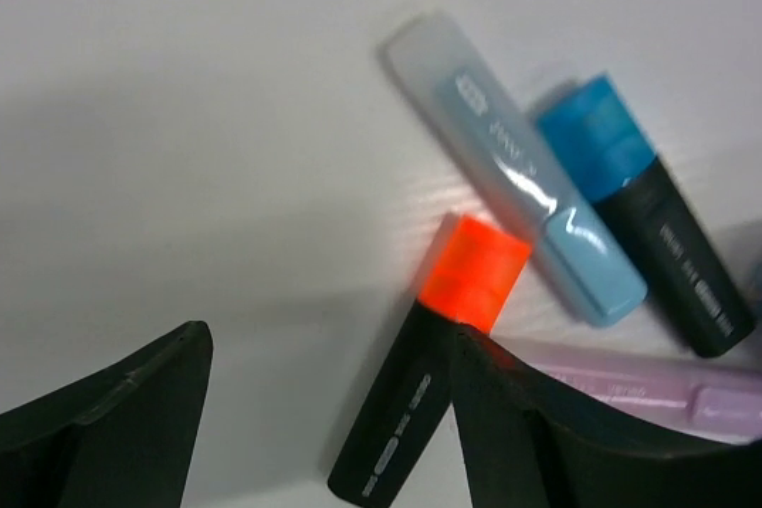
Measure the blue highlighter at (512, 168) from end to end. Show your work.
Real size ≈ 12.2 cm
Endpoints: (407, 27), (624, 317)
Size in the image = √((624 − 407)² + (317 − 27)²) = 362 px
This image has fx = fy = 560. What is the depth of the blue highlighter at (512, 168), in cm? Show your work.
Depth = focal length × real size / size in the image = 560 × 12.2 / 362 = 18.9 cm
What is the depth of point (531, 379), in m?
0.101
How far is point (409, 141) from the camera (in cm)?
19.0
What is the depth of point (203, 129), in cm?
18.5
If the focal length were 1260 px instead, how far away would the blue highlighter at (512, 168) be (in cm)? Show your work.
Depth = focal length × real size / size in the image = 1260 × 12.2 / 362 = 42.5 cm
